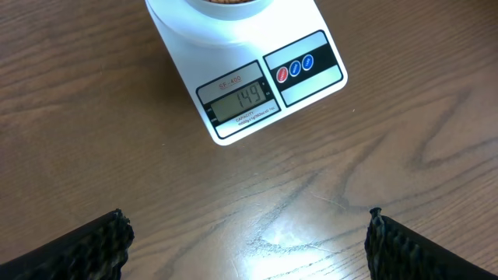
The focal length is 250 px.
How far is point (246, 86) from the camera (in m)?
0.248
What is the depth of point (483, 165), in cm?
27.5
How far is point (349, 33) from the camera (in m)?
0.275
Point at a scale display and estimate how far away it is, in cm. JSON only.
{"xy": [247, 96], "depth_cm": 24.9}
